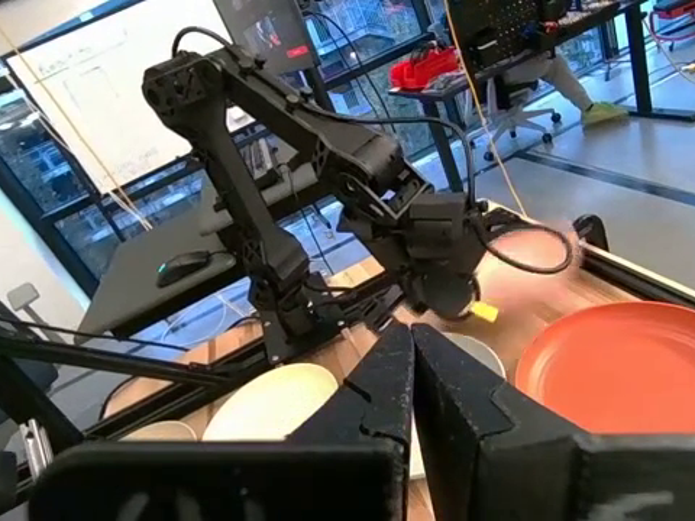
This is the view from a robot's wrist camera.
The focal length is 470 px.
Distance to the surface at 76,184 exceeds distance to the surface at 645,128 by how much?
0.48 m
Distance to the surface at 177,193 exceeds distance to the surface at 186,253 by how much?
2.25 m
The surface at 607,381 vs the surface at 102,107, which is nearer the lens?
the surface at 607,381
